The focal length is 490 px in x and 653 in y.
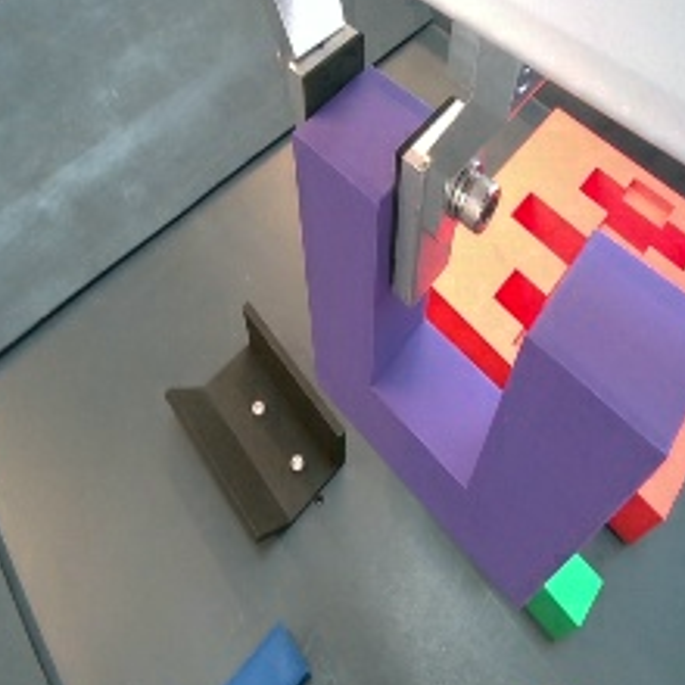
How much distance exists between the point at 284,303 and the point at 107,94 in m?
0.232

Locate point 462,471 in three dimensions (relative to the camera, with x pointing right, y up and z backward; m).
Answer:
(0.038, -0.031, -0.154)

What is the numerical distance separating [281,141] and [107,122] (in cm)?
18.3

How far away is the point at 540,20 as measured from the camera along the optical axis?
0.201 ft

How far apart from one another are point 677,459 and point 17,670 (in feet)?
1.538

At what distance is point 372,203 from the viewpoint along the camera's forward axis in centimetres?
11.6

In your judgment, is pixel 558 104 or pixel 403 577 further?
pixel 558 104

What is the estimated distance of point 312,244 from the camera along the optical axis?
0.147 m

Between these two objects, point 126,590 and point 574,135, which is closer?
point 126,590

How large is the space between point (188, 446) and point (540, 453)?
1.132ft

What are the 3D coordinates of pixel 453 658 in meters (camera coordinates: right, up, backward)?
(0.078, -0.167, -0.343)

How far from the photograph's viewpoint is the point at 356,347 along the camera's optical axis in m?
0.159

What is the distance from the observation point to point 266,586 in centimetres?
36.3

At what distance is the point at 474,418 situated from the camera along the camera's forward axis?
6.36 inches

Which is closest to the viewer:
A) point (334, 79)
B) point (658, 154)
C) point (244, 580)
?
point (334, 79)

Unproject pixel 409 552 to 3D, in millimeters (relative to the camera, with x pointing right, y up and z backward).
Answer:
(51, -120, -372)

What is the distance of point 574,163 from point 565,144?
21mm

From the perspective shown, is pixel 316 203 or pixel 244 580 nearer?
pixel 316 203

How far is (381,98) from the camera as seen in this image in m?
0.130

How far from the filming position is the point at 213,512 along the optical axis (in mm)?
386

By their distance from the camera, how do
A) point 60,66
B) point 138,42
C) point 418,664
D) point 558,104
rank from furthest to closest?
point 558,104 > point 138,42 > point 60,66 > point 418,664

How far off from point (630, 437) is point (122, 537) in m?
0.378

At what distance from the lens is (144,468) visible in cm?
40.1
